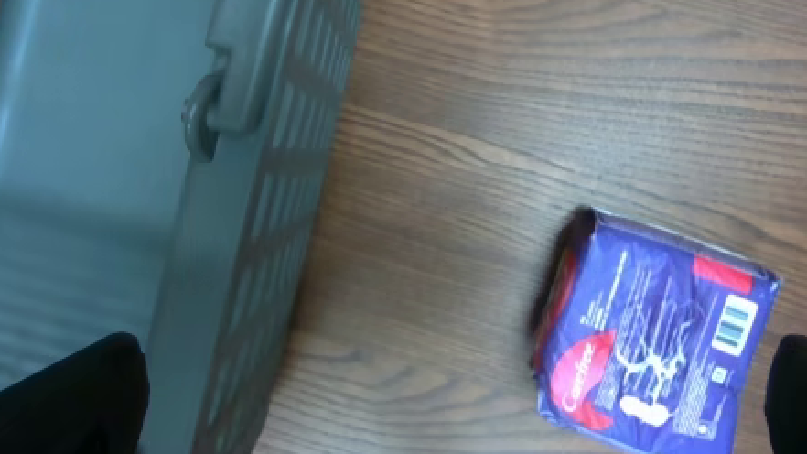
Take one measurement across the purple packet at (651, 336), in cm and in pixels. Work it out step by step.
True size ≈ 12.8 cm
Edge pixels: (620, 447), (680, 237)
Size in pixels = √((680 − 620)² + (447 − 237)²) = 218 px
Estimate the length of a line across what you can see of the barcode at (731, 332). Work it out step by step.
True size ≈ 3.3 cm
Edge pixels: (724, 352), (744, 299)
Size in pixels = √((744 − 724)² + (352 − 299)²) = 57 px
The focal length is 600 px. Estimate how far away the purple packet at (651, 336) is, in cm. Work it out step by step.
Distance from the camera = focal length × true size / size in pixels = 600 × 12.8 / 218 = 35.2 cm
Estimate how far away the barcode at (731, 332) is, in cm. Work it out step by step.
Distance from the camera = focal length × true size / size in pixels = 600 × 3.3 / 57 = 34.7 cm
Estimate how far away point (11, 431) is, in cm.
6.8
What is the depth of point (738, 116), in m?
0.407
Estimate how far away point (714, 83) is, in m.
0.408
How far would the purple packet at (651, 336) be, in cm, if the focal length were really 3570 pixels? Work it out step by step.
Distance from the camera = focal length × true size / size in pixels = 3570 × 12.8 / 218 = 209.6 cm
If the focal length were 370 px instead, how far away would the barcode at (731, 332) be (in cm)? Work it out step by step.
Distance from the camera = focal length × true size / size in pixels = 370 × 3.3 / 57 = 21.4 cm
